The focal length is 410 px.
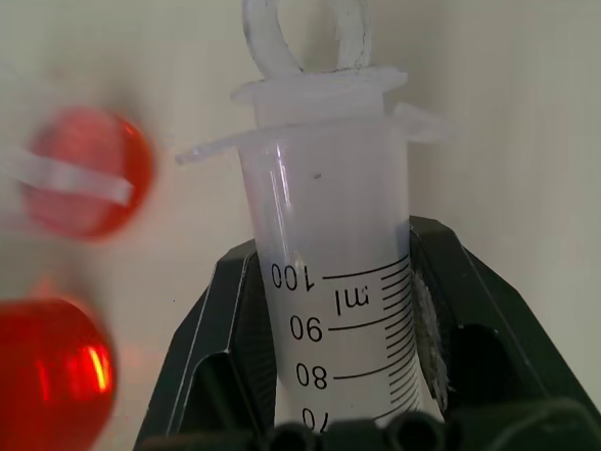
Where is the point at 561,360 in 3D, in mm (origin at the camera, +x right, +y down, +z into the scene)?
(39, 20, 60)

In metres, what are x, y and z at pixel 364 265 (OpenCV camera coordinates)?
(0.012, 0.007, 0.075)

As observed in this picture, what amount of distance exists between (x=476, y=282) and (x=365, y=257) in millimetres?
19

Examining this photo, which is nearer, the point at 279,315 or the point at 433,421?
the point at 433,421

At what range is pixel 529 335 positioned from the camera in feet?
0.203

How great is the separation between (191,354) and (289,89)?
4.9 centimetres

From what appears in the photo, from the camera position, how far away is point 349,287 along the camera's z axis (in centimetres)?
7.5

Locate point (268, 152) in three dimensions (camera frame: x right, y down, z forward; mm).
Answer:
(-6, -13, 74)

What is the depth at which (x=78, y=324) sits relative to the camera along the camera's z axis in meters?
0.176

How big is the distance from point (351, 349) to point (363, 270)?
0.016 metres

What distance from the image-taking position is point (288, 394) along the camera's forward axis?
8.3cm

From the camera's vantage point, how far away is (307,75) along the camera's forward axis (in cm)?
7.3

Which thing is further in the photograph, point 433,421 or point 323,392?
point 323,392

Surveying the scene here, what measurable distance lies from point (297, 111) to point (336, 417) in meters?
0.060

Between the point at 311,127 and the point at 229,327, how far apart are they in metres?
0.037

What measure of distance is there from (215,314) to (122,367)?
5.39 inches

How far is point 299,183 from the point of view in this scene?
0.073 meters

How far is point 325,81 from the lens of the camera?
0.240 ft

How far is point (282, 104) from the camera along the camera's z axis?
0.247ft

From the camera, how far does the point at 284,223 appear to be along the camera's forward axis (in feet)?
0.248
